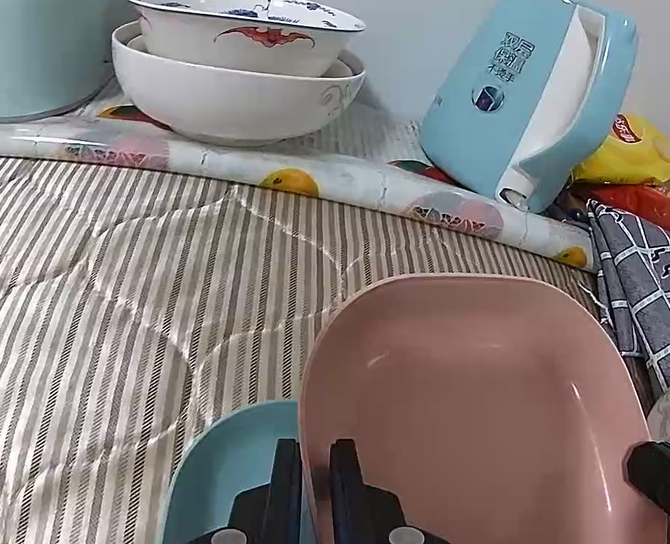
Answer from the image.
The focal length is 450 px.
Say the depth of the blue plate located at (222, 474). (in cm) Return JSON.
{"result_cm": 15.3}
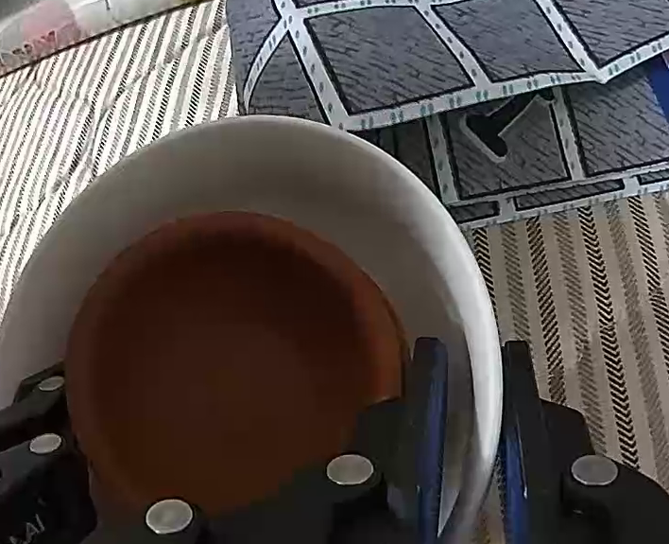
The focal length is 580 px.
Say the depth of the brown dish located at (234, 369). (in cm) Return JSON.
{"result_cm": 13.3}
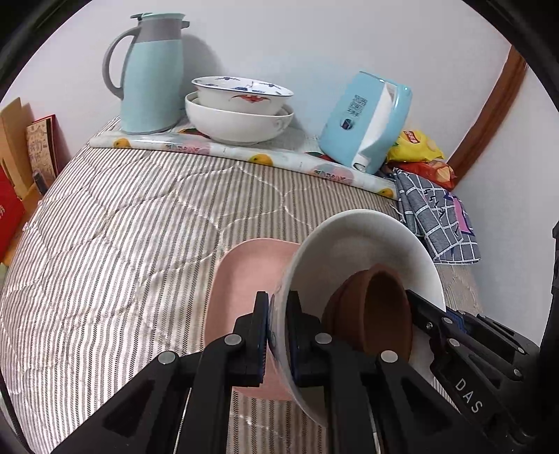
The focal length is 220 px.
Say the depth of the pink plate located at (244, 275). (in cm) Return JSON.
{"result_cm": 20.1}
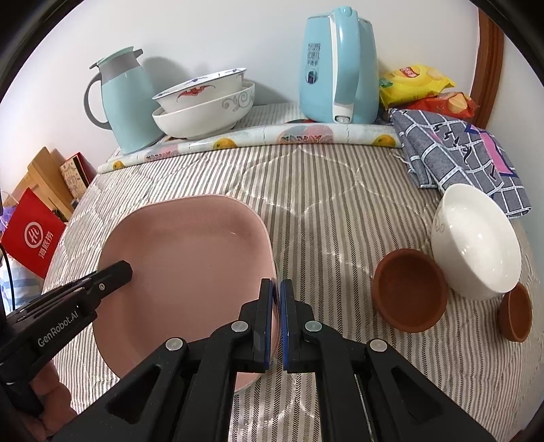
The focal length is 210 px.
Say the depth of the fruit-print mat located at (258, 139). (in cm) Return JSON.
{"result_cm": 28.9}
